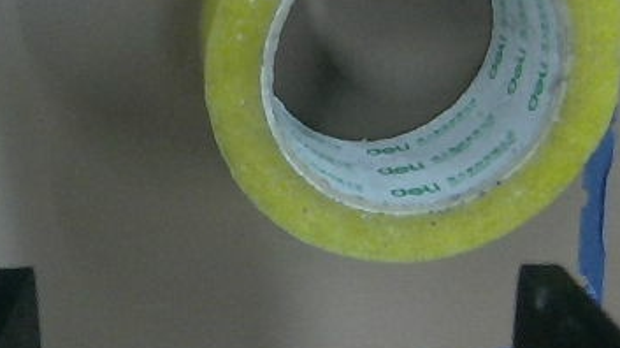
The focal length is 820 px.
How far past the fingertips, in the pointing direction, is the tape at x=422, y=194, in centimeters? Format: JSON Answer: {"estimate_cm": 7.6}
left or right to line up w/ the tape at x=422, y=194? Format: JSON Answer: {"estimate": "right"}
